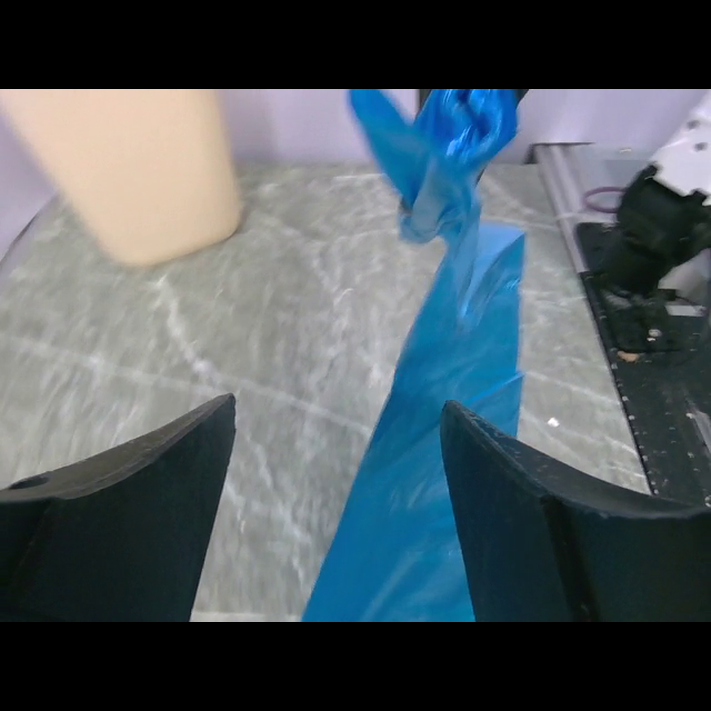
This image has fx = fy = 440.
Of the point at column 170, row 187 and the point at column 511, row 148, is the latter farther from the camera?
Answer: Yes
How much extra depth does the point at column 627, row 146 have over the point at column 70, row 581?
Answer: 60.1 cm
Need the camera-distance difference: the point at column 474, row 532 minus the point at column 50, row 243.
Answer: -46.1 cm
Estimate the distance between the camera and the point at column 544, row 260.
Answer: 54.3 cm
